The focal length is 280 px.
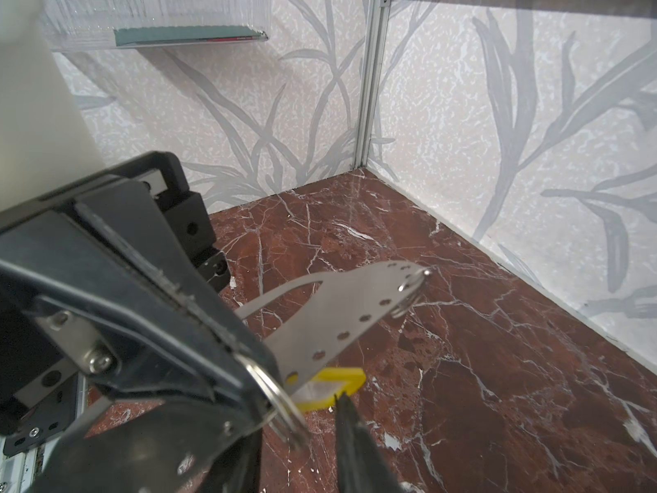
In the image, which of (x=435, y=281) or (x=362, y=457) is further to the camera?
(x=435, y=281)

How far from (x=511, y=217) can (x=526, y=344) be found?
23.0 cm

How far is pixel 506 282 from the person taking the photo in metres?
0.542

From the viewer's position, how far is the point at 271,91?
2.079 ft

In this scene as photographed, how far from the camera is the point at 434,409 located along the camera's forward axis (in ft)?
1.234

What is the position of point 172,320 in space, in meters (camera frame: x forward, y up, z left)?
(0.061, -0.016, 0.037)

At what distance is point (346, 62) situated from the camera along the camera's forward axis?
2.277ft

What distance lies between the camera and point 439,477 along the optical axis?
0.326 meters

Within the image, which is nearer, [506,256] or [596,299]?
[596,299]

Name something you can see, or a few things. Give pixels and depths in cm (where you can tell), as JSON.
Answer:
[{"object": "yellow tag", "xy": [333, 386], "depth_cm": 9.5}, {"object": "keyring", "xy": [281, 408]}, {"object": "red marble tabletop", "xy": [508, 384], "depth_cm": 40.8}]

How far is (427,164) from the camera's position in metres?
0.696

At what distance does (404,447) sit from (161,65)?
69.9 centimetres

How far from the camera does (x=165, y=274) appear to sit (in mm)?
68

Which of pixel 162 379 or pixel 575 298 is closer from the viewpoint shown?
pixel 162 379

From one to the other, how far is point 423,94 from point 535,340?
495mm

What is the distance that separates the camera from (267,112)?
65.5cm

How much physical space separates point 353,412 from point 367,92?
2.621 feet

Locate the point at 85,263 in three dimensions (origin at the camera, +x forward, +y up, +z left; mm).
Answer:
(64, -4, 63)
